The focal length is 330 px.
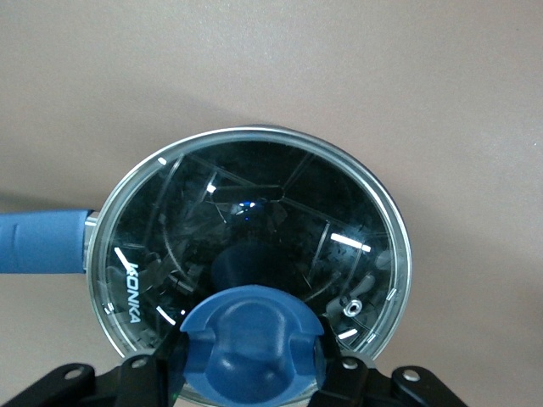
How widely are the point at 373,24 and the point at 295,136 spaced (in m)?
0.119

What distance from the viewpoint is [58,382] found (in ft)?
0.330

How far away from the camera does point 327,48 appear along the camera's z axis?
0.730 feet

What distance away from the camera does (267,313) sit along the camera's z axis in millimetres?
135

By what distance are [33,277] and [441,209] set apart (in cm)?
34.8

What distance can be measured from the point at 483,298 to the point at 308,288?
0.214 m

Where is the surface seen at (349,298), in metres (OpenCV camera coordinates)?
(0.041, 0.049, 0.177)

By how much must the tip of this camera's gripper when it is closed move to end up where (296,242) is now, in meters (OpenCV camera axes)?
(0.022, -0.044, 0.013)

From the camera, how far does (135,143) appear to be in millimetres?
242

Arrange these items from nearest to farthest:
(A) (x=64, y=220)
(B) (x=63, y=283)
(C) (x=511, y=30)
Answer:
(A) (x=64, y=220) → (C) (x=511, y=30) → (B) (x=63, y=283)

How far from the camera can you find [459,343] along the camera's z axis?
0.316m

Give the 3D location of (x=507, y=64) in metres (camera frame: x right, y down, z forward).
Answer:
(0.163, -0.100, 0.227)

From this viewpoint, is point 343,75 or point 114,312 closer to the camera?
point 114,312

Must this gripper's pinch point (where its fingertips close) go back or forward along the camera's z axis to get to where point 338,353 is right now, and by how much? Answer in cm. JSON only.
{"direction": "back", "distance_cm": 4.1}

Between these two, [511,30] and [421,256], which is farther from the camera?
[421,256]

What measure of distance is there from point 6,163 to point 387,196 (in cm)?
27.1

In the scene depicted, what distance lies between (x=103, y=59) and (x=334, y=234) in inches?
7.58

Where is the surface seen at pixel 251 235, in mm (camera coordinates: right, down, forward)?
(-12, 15, 176)

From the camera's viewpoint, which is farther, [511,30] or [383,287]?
[511,30]

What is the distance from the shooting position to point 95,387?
10.7 centimetres

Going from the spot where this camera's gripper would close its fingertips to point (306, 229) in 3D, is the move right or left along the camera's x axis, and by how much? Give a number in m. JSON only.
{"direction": "right", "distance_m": 0.028}

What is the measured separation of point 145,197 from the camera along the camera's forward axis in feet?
0.539

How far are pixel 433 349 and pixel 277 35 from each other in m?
0.312

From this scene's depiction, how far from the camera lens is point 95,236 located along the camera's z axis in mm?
162

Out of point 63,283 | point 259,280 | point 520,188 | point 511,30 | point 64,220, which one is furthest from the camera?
point 63,283

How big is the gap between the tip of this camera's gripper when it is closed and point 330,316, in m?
0.043

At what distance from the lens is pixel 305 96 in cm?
23.3
